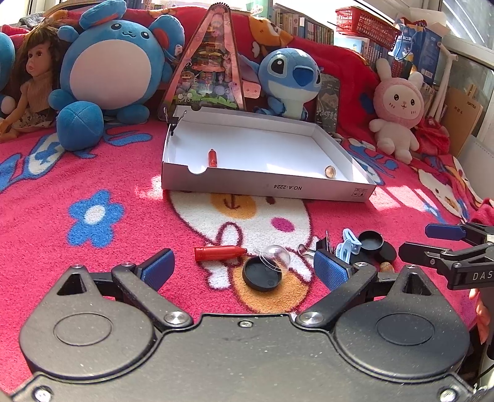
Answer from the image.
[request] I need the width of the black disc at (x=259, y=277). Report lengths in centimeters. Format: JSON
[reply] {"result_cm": 3.3}
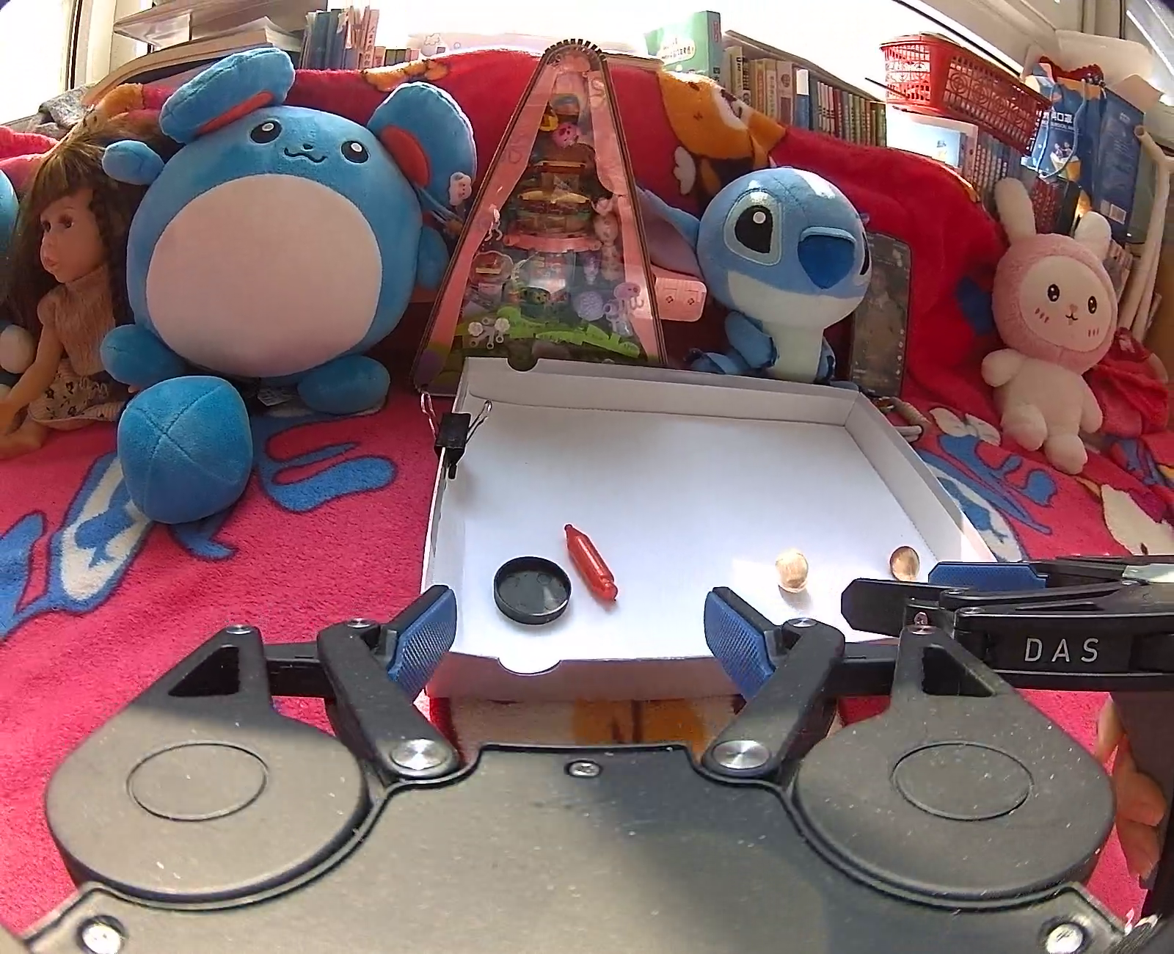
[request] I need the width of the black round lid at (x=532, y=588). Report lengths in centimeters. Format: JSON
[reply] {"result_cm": 3.4}
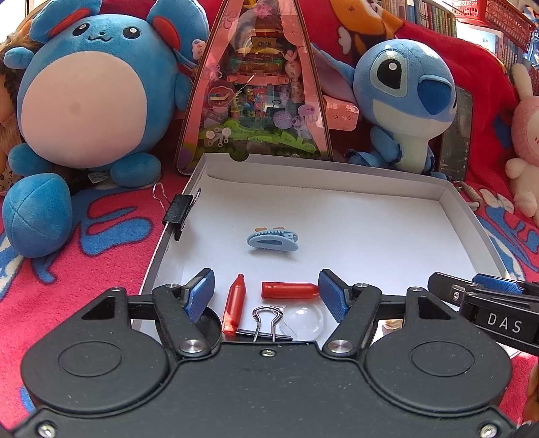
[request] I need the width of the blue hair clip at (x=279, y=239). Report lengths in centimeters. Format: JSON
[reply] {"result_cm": 1.7}
